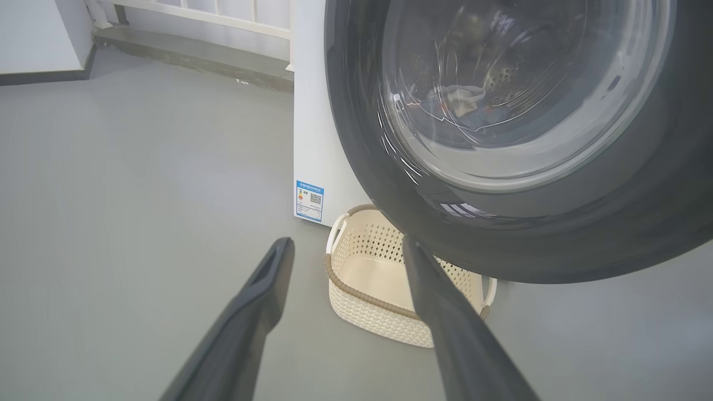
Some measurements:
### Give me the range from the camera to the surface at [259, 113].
approximately 104.6 cm

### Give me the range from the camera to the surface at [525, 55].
approximately 39.5 cm

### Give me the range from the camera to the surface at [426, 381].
approximately 45.1 cm

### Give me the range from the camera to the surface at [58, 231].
approximately 54.5 cm

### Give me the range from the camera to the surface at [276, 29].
approximately 106.5 cm

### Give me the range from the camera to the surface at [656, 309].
approximately 64.0 cm

